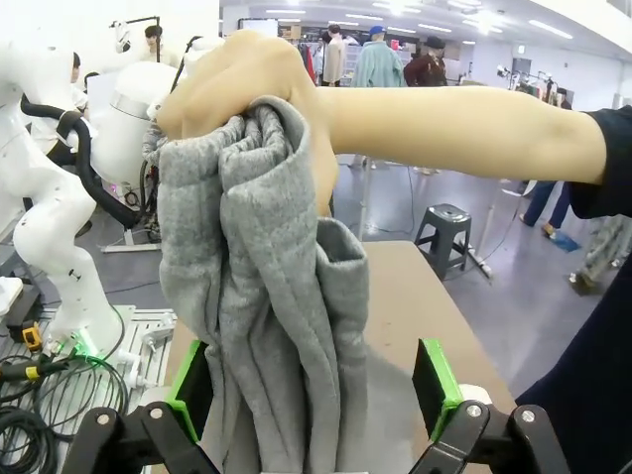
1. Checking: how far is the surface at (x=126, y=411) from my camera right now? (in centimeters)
60.8 cm
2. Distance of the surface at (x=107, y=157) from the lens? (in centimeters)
41.8 cm
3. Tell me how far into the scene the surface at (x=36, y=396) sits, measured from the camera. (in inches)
22.8 in
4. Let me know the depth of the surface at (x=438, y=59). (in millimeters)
3603 mm
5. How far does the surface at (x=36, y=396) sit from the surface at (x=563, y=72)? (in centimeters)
780.4 cm
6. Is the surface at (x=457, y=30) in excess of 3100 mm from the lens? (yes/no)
Yes
